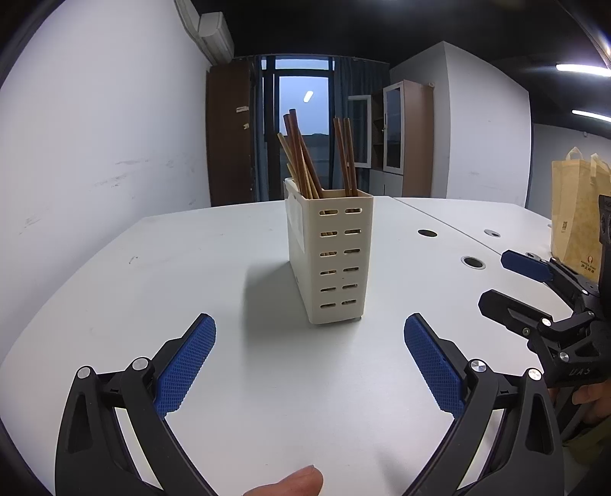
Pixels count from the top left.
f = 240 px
Tell me the distance between the camera and the point at (235, 191). No need to be exact. -> Estimated at 2151 millimeters.
What's the depth of the cream slotted utensil holder in this frame? No need to be exact. Don't guess: give "skip" if it isn't shown. -> About 258 millimeters from the camera.
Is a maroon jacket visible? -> Nope
Order the point at (127, 224) and the point at (229, 347) by distance to the camera: which is closest? -> The point at (229, 347) is in front.
